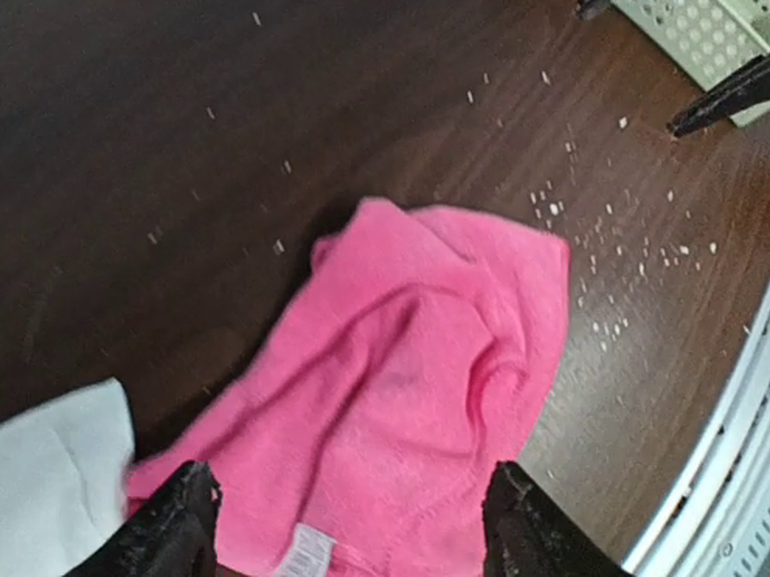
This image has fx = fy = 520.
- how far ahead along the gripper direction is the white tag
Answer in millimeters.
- The white tag: 51 mm.
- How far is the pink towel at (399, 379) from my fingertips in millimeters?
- Around 130 mm, I'd say.
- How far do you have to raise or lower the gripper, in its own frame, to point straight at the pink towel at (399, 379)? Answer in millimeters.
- Move 67 mm down.
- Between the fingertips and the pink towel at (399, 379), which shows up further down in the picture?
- The fingertips are further down in the picture.
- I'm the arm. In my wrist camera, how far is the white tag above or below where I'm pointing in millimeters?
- Moving 118 mm down aligns it.
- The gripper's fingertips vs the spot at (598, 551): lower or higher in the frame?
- The gripper's fingertips are higher in the frame.
